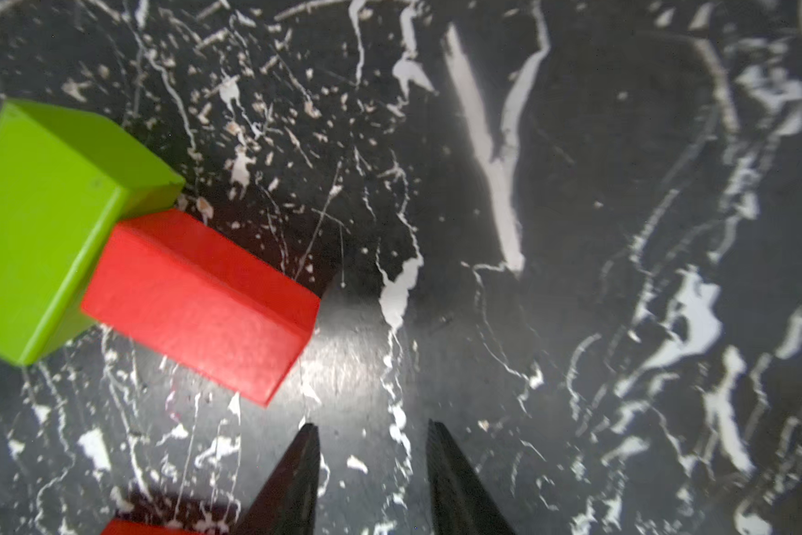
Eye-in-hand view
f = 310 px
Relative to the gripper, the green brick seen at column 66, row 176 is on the left.
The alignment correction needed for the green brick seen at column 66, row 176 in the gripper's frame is 7.4 cm to the left and 7.3 cm up.
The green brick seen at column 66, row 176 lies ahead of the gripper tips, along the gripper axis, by 1.1 cm.
